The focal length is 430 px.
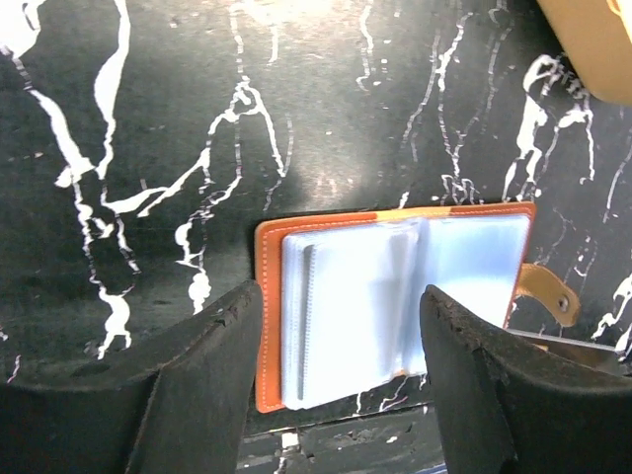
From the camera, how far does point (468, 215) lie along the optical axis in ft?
0.708

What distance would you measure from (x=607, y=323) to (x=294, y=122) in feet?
0.978

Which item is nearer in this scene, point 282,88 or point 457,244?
point 282,88

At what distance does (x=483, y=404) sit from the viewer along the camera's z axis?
0.256ft

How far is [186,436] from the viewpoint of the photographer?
3.18 inches

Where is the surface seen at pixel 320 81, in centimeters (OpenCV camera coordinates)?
(0.2, -6.3, 17.3)

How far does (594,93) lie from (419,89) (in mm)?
100

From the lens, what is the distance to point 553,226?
253 mm

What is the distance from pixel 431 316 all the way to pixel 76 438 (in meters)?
0.095

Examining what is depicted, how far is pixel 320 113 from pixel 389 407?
18.4 cm

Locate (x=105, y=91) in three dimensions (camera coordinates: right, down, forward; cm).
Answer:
(-7.1, -4.9, 15.0)

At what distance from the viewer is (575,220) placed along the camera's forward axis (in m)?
0.258

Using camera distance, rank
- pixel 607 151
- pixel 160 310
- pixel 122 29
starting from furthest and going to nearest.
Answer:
pixel 607 151, pixel 160 310, pixel 122 29

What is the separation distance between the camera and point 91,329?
0.179 metres

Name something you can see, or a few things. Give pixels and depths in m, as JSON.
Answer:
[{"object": "tabletop", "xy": [133, 148], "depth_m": 0.159}]

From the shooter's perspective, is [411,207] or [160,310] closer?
[160,310]

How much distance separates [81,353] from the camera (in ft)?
0.595

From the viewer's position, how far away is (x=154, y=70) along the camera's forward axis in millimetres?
152
